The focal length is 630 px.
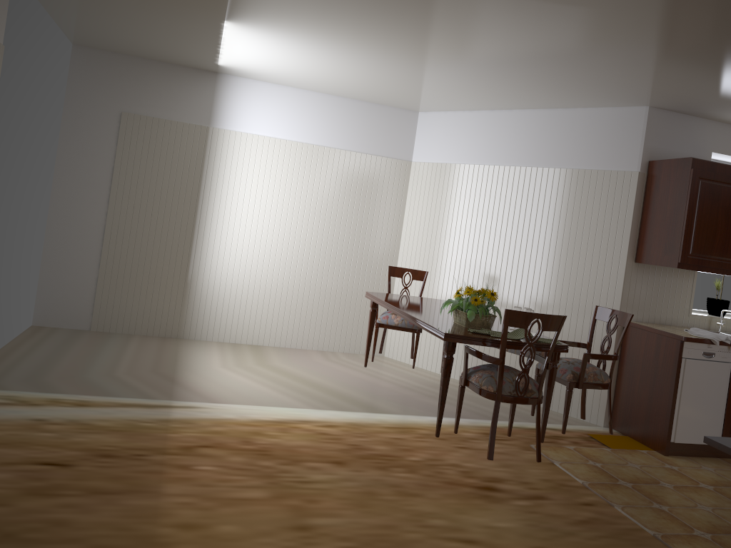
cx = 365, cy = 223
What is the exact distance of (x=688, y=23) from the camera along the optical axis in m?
3.08

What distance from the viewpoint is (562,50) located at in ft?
12.3

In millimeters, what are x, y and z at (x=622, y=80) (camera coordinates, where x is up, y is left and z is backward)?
(952, -1714, -4214)

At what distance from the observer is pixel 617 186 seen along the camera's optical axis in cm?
487

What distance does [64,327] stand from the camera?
550 cm

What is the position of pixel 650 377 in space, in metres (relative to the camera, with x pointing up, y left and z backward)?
(-1.08, -2.01, -4.44)

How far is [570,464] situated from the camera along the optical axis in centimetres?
377

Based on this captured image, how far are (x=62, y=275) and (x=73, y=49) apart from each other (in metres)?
1.96

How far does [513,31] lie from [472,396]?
9.71ft

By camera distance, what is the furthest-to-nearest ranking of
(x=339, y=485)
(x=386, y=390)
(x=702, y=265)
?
(x=386, y=390), (x=702, y=265), (x=339, y=485)

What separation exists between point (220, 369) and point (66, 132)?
2481 millimetres

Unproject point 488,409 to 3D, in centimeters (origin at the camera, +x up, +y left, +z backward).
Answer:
(-142, -94, -481)

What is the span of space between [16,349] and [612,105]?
484 cm

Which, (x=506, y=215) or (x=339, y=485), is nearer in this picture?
(x=339, y=485)

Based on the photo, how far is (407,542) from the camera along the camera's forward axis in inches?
101

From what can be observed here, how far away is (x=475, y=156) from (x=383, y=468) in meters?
3.24

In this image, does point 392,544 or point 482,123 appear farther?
point 482,123

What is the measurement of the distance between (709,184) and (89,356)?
464cm

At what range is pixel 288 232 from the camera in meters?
5.97

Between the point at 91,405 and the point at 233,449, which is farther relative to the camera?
the point at 91,405

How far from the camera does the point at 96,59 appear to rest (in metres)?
5.50

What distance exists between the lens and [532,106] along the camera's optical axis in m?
5.34

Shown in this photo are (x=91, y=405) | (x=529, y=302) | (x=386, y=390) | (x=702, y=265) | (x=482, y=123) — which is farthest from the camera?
(x=482, y=123)
